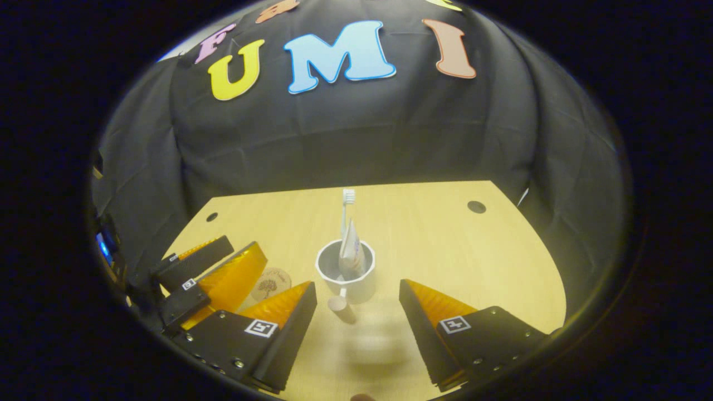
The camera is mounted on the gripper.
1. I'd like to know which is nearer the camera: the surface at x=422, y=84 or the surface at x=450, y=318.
The surface at x=450, y=318 is in front.
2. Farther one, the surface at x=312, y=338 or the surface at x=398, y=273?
The surface at x=398, y=273, it's more distant.
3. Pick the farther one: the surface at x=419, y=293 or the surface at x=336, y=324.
The surface at x=336, y=324 is more distant.
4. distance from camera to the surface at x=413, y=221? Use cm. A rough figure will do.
Estimated at 40 centimeters.
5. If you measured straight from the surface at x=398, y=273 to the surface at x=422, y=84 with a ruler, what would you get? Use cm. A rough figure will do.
Around 57 centimeters.
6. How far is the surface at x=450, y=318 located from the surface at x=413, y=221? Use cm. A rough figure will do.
Looks like 34 centimeters.
